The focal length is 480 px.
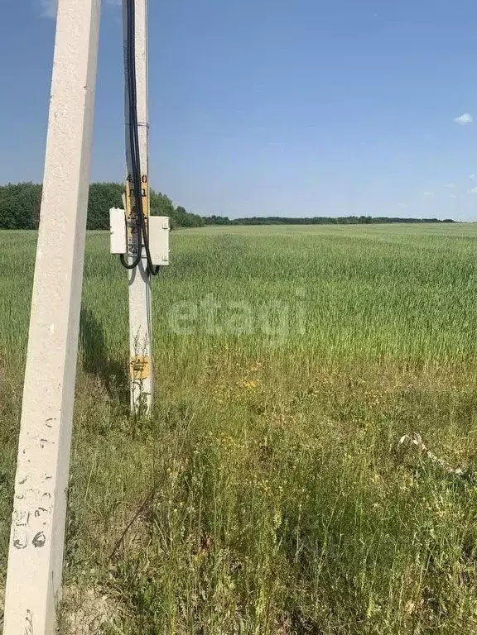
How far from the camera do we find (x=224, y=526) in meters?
2.25

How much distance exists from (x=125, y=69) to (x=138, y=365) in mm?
1998

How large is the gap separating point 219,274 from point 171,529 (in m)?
8.23

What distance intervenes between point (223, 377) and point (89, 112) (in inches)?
122

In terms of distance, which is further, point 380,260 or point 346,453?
point 380,260

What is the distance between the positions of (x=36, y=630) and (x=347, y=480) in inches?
61.9

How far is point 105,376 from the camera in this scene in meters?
4.30

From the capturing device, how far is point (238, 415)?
3.48 metres

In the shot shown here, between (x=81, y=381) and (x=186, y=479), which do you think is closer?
(x=186, y=479)

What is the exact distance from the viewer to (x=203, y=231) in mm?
38812

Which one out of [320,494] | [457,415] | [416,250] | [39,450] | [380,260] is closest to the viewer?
[39,450]

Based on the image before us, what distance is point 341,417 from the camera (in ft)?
12.5

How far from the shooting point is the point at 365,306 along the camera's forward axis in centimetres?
679

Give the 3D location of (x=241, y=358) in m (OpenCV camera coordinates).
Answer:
(0.03, 0.44, 5.06)

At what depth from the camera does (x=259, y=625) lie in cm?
170

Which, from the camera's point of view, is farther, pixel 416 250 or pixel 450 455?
pixel 416 250

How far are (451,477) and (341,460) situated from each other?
648 millimetres

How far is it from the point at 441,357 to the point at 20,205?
102 feet

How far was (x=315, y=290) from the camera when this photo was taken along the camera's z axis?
8070 millimetres

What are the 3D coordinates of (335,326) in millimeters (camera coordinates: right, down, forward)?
(1184, 106, 5801)

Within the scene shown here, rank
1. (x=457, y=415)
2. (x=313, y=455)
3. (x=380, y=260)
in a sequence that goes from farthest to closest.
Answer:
(x=380, y=260)
(x=457, y=415)
(x=313, y=455)

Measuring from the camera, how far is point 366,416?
136 inches

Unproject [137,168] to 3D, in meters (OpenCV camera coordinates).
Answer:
(-0.65, -0.97, 3.09)
